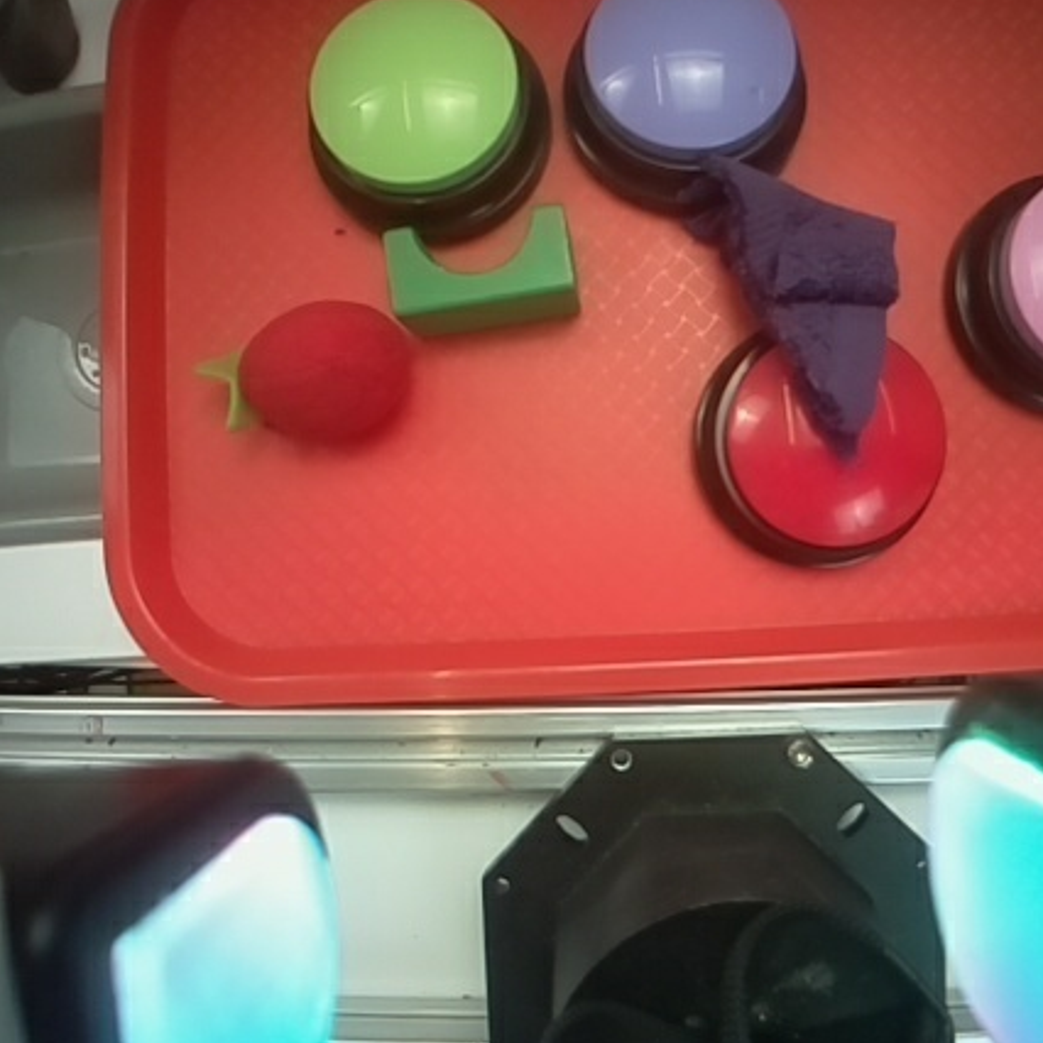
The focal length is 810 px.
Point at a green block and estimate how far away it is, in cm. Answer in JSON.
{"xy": [488, 285], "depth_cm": 25.7}
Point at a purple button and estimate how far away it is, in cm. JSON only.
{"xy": [686, 57], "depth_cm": 25.8}
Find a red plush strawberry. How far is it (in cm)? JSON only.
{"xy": [329, 370], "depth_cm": 24.8}
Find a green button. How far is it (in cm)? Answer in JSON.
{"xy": [417, 82], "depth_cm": 25.7}
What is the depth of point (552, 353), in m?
0.286
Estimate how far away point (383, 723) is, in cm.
27.7
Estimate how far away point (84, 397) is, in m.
0.280
